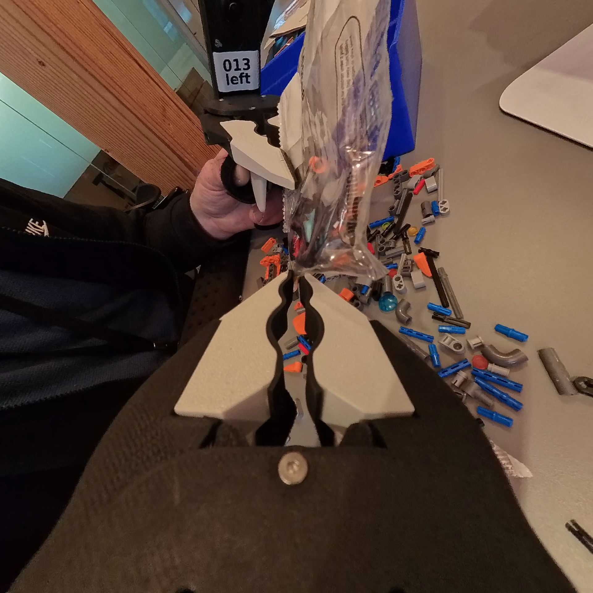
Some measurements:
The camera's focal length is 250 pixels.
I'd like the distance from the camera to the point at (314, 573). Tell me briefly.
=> Its depth is about 3.8 cm.
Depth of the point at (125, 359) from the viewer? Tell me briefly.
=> I'd say 30.0 cm.
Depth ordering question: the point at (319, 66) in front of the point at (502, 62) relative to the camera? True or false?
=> True.
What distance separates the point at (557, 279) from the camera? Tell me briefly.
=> Depth: 15.3 cm.
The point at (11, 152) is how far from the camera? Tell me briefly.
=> I'd estimate 159.0 cm.
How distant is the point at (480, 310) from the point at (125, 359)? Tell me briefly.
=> It's about 36.2 cm.
